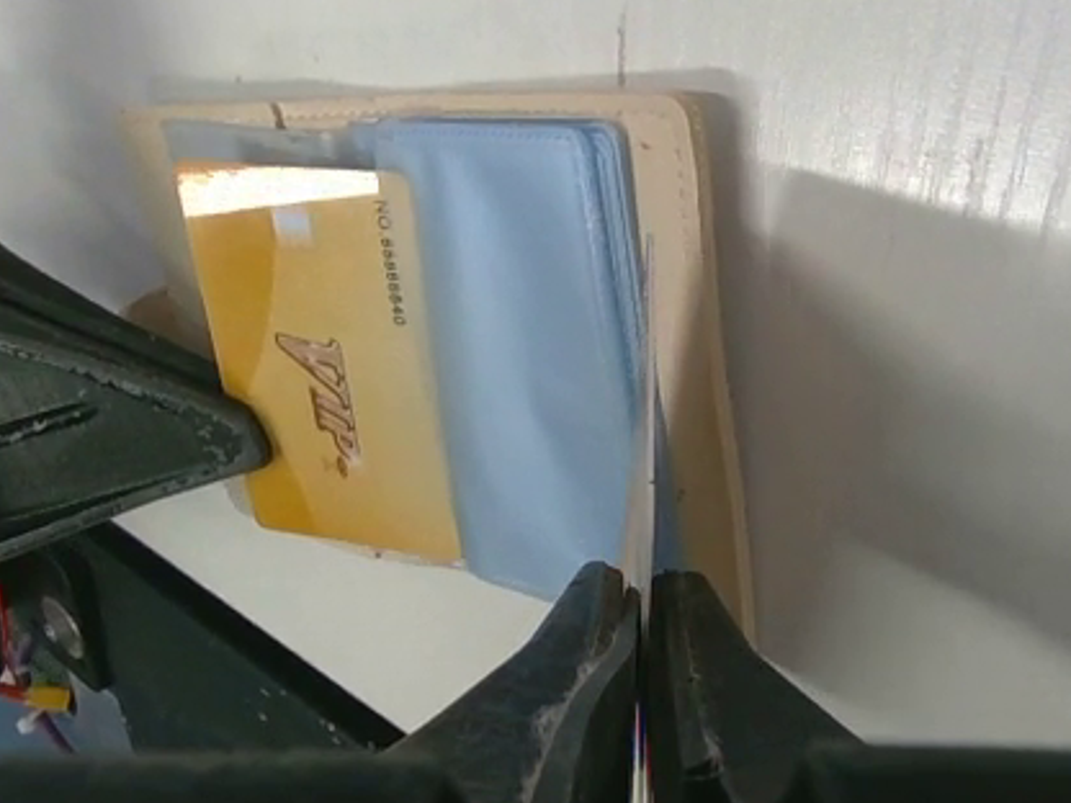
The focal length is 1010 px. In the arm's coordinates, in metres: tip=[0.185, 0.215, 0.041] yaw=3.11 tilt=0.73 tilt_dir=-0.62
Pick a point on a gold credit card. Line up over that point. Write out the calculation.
Gold credit card: pixel (302, 253)
Where the gripper would land: (745, 507)
Gap right in the picture ≈ -0.097 m
Gap up in the picture ≈ 0.029 m
Picture right, in the arm's axes = (cos(yaw), sin(yaw)) = (cos(3.11), sin(3.11)) = (-1.000, 0.032)
Picture up, in the arm's axes = (-sin(yaw), cos(yaw)) = (-0.032, -1.000)
Move = gap right × picture right + gap up × picture up = -0.097 × (-1.000, 0.032) + 0.029 × (-0.032, -1.000) = (0.096, -0.032) m
Target = tip + move = (0.185, 0.215) + (0.096, -0.032) = (0.281, 0.183) m
Distance to move = √(0.096² + (-0.032)²) = 0.101 m
Already lined up (within 0.02 m)? 0.101 ≥ 0.02, so no
